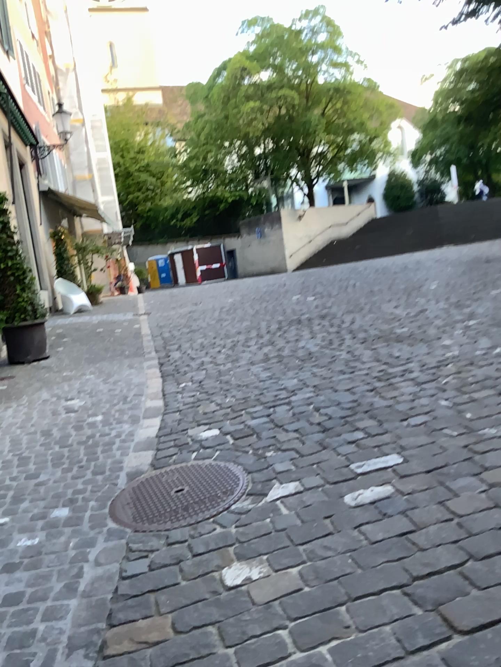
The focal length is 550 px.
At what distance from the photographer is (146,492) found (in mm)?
2848

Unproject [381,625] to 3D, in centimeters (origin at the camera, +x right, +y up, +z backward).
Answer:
(40, -92, -169)

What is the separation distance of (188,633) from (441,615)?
809mm

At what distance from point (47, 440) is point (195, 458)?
1.20 m

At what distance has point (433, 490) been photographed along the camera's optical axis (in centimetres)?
241

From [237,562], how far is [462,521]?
0.89 m

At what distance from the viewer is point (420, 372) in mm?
4027

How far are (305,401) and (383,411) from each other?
62 cm

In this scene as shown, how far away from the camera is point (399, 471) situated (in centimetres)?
261

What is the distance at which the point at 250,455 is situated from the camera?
3102mm

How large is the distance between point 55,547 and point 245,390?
2097 millimetres

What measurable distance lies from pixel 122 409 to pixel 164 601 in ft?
8.03

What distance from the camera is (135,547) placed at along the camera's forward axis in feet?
7.74

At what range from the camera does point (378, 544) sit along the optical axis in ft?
6.84

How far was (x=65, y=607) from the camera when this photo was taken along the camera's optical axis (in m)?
2.02

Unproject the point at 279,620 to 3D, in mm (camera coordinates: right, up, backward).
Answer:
(97, -954, -1792)

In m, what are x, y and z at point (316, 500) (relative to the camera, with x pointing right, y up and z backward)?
(0.30, -0.78, -2.48)

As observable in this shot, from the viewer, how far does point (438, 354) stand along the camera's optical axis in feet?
14.4
